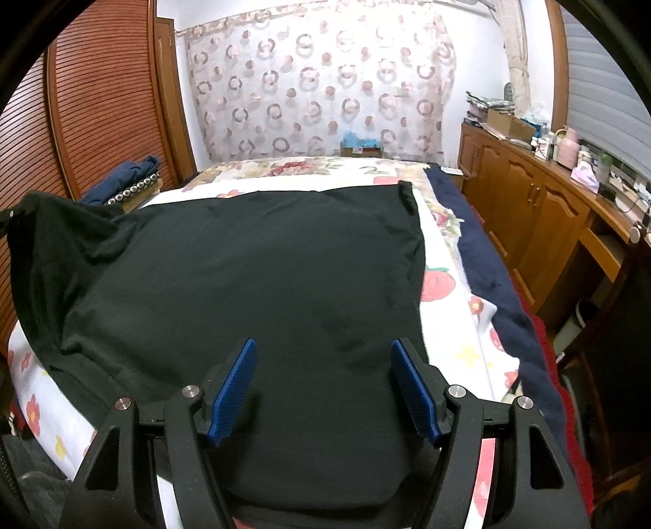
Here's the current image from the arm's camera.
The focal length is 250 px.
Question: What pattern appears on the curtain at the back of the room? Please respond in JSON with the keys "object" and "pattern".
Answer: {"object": "curtain", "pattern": "repeated ring shapes"}

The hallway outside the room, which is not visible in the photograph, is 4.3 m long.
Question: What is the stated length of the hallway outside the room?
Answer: The stated length of the hallway is 4.3 m.

Question: Which is the far one, the black soft cloth garment near (252, 261) or the spot at pixel (403, 473)?
Answer: The black soft cloth garment near (252, 261) is the farther one.

Question: Give the depth of the long brown wooden cabinet near (529, 212) relative to the camera. In inches, please.
Answer: 39.3 inches or so.

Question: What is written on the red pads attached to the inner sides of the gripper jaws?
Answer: The pads are blue, with no visible writing.

Question: does the spot at pixel (354, 200) sit further than 4.3 inches away from the lens
Reply YES or NO.
Answer: YES

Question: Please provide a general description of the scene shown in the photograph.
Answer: The photograph shows a bedroom in which a large dark cloth is spread over a bed, with two black gripper jaws bearing blue pads in the foreground. A wooden cabinet holding assorted items stands along the right side, and brown slatted wooden panels are visible on the left. A pale, patterned curtain hangs at the back of the room.

Question: What's nearer the camera in this picture, the spot at pixel (476, 114) or the spot at pixel (271, 135)?
Answer: That's the spot at pixel (476, 114).

